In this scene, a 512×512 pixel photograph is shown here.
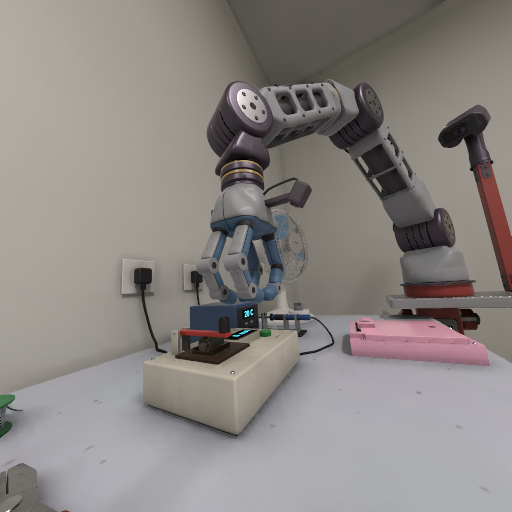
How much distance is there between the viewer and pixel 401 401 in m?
0.20

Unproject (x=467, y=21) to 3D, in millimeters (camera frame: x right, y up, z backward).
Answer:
(1288, 1428, -1202)

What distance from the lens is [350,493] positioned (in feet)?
0.38

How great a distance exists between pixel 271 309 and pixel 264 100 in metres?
1.03

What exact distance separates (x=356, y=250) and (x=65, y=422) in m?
1.48

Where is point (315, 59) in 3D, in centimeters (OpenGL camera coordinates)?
(46.7, 154.1, -154.8)

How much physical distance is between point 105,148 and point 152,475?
60.6 cm

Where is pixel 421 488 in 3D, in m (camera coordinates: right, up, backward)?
(0.097, -0.136, -0.115)

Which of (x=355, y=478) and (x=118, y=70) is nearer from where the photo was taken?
(x=355, y=478)

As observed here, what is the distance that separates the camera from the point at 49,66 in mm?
403

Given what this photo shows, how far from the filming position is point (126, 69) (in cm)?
55.2

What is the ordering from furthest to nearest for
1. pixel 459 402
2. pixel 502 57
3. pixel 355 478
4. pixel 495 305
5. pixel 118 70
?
pixel 502 57 → pixel 118 70 → pixel 495 305 → pixel 459 402 → pixel 355 478

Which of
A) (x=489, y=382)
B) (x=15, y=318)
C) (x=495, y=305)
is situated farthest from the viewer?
(x=495, y=305)

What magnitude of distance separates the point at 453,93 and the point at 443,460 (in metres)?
1.89

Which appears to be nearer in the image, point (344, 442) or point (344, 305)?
point (344, 442)

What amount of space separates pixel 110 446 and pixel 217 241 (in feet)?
0.66

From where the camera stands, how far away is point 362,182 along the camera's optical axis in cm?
139.1

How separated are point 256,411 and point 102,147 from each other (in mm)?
615

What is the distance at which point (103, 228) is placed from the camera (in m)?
0.45

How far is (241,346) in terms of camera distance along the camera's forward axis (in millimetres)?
243

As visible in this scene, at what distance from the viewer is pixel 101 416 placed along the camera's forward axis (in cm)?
20.8

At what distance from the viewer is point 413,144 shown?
4.164 feet

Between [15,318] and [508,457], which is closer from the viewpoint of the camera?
[508,457]
